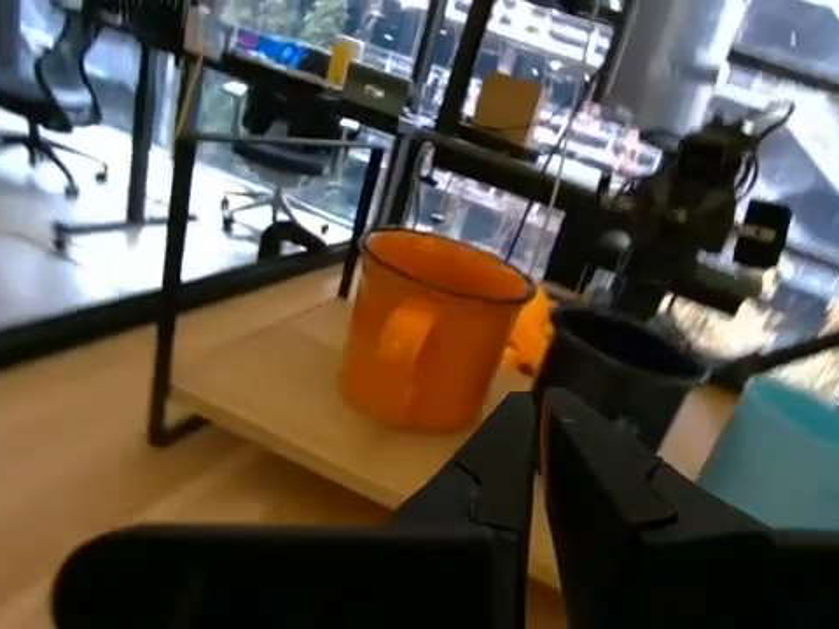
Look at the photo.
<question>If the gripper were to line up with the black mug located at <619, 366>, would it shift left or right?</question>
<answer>Right.</answer>
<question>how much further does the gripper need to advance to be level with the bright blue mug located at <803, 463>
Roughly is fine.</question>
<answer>15 cm.</answer>
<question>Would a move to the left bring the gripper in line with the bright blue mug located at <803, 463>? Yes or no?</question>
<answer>No.</answer>
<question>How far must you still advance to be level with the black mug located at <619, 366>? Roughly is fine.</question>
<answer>18 cm.</answer>
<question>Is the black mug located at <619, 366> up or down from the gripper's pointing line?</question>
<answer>Down.</answer>
